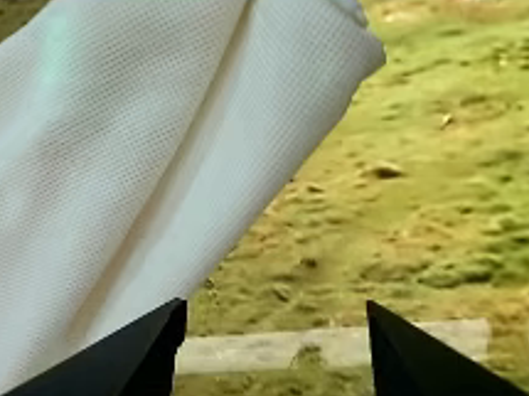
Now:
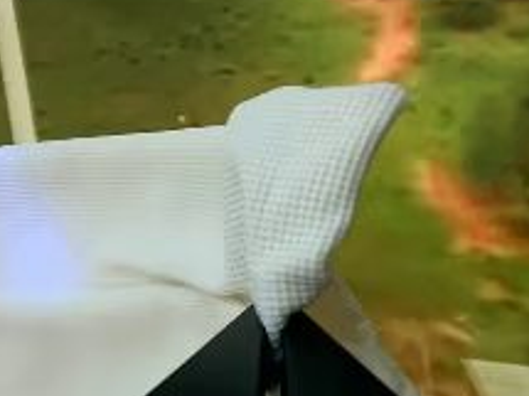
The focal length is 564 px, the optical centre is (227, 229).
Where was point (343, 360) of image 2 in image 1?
on the gripper
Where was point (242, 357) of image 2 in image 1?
on the gripper
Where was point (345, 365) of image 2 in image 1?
on the gripper
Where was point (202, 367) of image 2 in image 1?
on the gripper
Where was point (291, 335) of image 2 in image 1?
on the gripper
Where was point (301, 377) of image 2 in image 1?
on the gripper
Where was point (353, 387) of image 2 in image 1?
on the gripper
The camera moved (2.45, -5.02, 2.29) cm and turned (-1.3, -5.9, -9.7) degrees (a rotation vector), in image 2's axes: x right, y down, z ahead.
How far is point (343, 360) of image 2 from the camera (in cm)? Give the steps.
Match in image 1: it moves with the camera, so can't triangulate
Depth by eye ≈ 12.2 cm
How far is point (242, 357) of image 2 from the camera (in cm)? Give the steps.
Match in image 1: it moves with the camera, so can't triangulate
Depth by eye ≈ 12.3 cm
